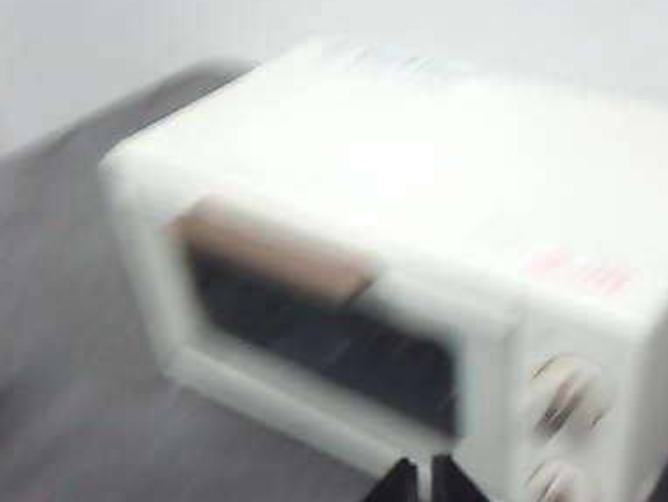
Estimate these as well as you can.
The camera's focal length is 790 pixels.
Input: How much larger is the depth of pixel [266, 30] than that of pixel [243, 457]?
Output: around 49.8cm
Input: Using depth, how far is pixel [95, 13] from pixel [193, 455]?
Output: around 90.0cm
Input: Please give distance of pixel [474, 345] from pixel [243, 457].
Output: around 23.8cm
Input: nearer the camera? pixel [474, 345] or pixel [95, 13]
Output: pixel [474, 345]
Input: What's the depth of pixel [79, 167] in this frame?
Output: around 97.3cm
Input: distance from camera to pixel [193, 455]?
Output: around 57.7cm
